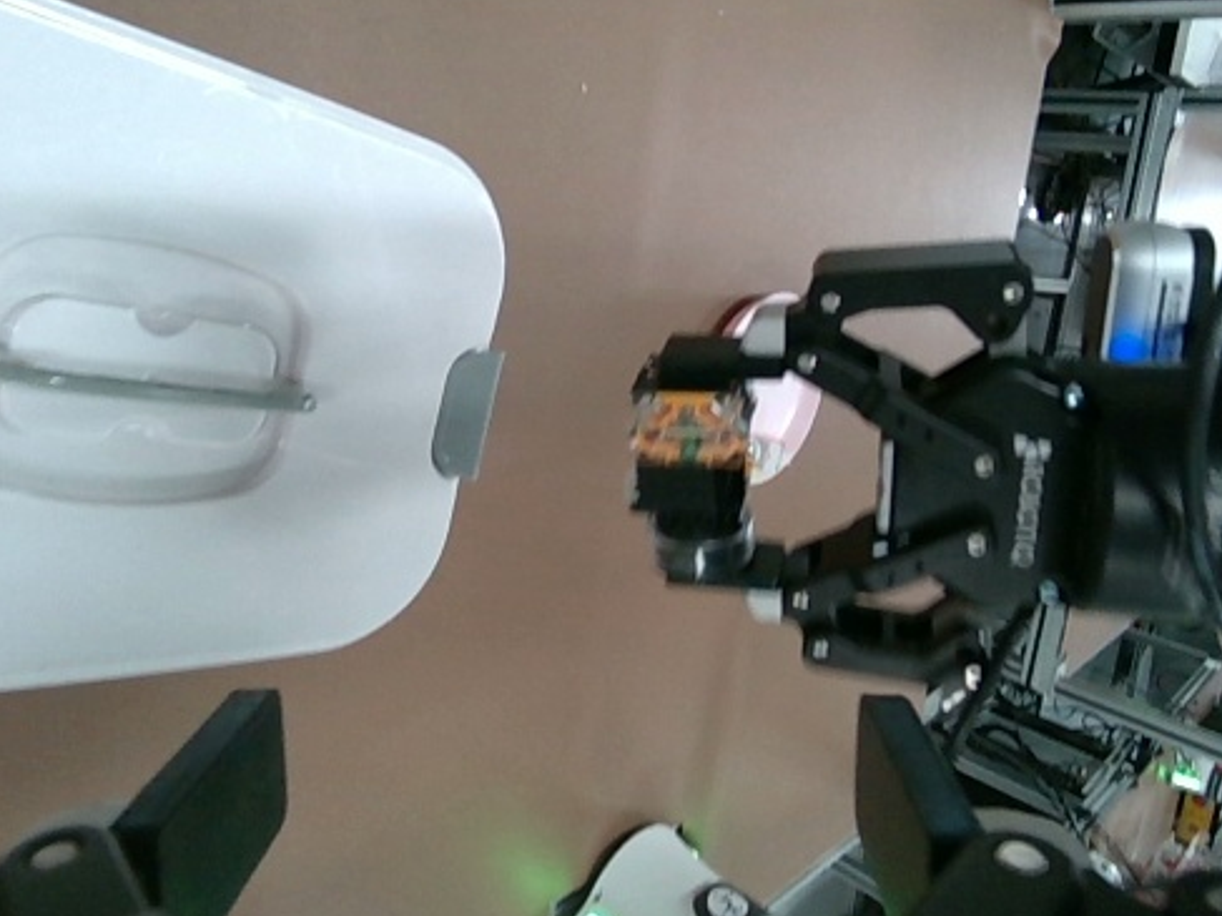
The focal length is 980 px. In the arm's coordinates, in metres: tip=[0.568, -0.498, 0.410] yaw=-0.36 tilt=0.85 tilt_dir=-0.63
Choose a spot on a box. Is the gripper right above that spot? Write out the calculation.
Box: pixel (124, 96)
Spot straight below the gripper: (43, 424)
Gap right in the image ≈ 0.044 m
Gap up in the image ≈ 0.108 m
Image right, in the arm's axes = (cos(yaw), sin(yaw)) = (cos(-0.36), sin(-0.36)) = (0.936, -0.352)
Image up, in the arm's axes = (-sin(yaw), cos(yaw)) = (0.352, 0.936)
Move = gap right × image right + gap up × image up = 0.044 × (0.936, -0.352) + 0.108 × (0.352, 0.936) = (0.079, 0.086) m
New position = tip + move = (0.568, -0.498) + (0.079, 0.086) = (0.647, -0.412) m
Distance to move = √(0.079² + 0.086²) = 0.117 m
Lined up (within 0.02 m)? 0.117 ≥ 0.02, so no
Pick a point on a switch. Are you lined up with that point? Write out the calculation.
Switch: pixel (686, 458)
Spot straight below the gripper: (43, 424)
Gap right in the image ≈ 0.112 m
Gap up in the image ≈ 0.003 m
Image right, in the arm's axes = (cos(yaw), sin(yaw)) = (cos(-0.36), sin(-0.36)) = (0.936, -0.352)
Image up, in the arm's axes = (-sin(yaw), cos(yaw)) = (0.352, 0.936)
Move = gap right × image right + gap up × image up = 0.112 × (0.936, -0.352) + 0.003 × (0.352, 0.936) = (0.106, -0.037) m
New position = tip + move = (0.568, -0.498) + (0.106, -0.037) = (0.674, -0.535) m
Distance to move = √(0.106² + (-0.037)²) = 0.112 m
Lined up (within 0.02 m)? 0.112 ≥ 0.02, so no
